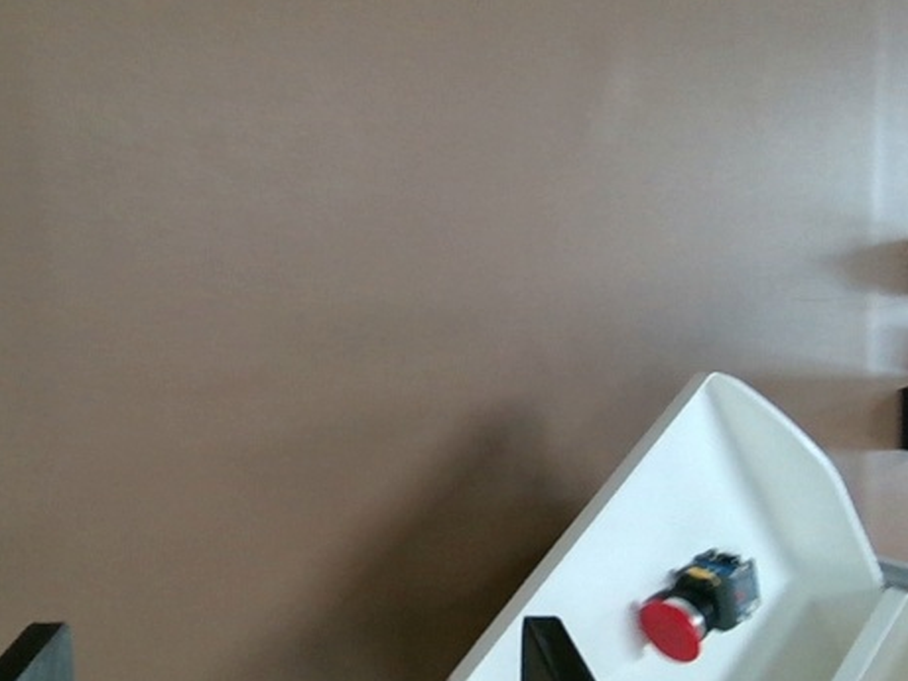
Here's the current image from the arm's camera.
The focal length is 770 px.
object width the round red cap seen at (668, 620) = 0.033 m
